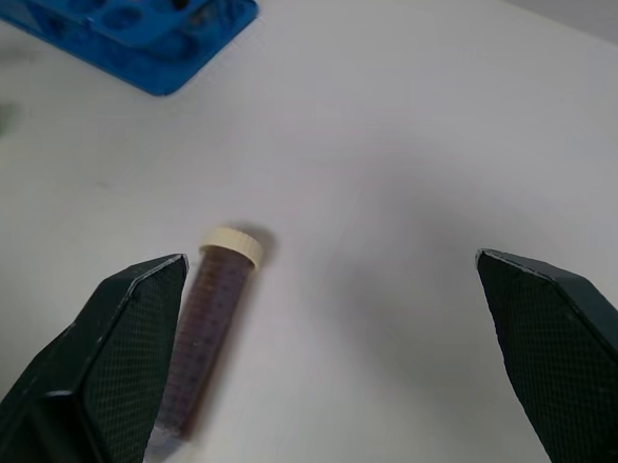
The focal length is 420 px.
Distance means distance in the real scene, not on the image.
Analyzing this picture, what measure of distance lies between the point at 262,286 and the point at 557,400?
0.564 ft

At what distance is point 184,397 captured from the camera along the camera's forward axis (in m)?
0.183

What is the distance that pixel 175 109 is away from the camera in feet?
1.003

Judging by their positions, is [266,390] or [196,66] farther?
[196,66]

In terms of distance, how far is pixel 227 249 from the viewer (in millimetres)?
217

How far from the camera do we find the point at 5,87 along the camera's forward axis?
32.1cm

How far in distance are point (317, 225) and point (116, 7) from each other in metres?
0.219

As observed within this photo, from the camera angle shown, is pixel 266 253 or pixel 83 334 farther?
pixel 266 253

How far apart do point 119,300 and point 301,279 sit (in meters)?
0.166

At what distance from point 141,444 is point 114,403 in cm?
1.4

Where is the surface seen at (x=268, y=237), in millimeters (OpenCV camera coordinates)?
(-24, 3, 246)

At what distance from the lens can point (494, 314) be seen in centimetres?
9.5

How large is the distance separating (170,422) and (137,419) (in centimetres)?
12.6

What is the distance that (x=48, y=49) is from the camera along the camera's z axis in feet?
1.136

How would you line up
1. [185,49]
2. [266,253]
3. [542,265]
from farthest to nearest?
[185,49]
[266,253]
[542,265]

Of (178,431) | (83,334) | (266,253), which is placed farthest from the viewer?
(266,253)

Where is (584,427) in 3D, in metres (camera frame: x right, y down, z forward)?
(0.043, 0.031, 0.065)

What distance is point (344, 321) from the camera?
21.5cm

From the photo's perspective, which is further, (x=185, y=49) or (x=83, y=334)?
(x=185, y=49)

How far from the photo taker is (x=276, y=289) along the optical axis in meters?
0.228

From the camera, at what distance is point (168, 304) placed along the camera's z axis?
0.286ft

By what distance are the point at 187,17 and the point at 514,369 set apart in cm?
31.4

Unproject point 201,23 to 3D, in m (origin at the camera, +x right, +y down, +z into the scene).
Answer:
(-0.082, -0.160, 0.315)
